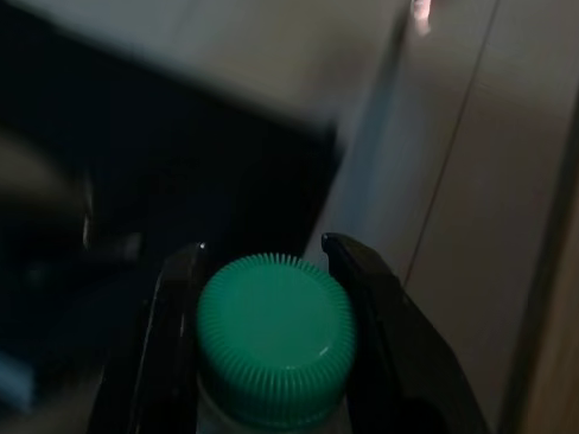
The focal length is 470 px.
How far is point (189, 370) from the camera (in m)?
0.072
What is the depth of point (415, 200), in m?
0.862
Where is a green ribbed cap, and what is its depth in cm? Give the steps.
Pixel: (275, 320)
Endpoints: (277, 255), (277, 429)
Size in pixels = 429 − 255 = 174 px
Real size ≈ 3.0 cm
Distance from the camera = focal length × real size / size in pixels = 470 × 3.0 / 174 = 8.1 cm
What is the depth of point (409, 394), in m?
0.065
